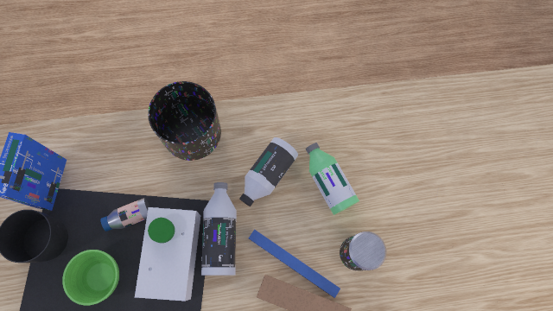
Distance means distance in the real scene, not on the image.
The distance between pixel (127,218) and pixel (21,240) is 23 cm.
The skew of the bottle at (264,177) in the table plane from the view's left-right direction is 55°.
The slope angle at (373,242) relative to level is 0°.
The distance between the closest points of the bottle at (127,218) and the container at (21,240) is 8 cm.
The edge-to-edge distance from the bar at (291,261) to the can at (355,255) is 5 cm.
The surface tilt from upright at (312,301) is 90°.
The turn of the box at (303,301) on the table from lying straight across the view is 21°.
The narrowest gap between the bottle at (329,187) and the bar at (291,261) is 12 cm.
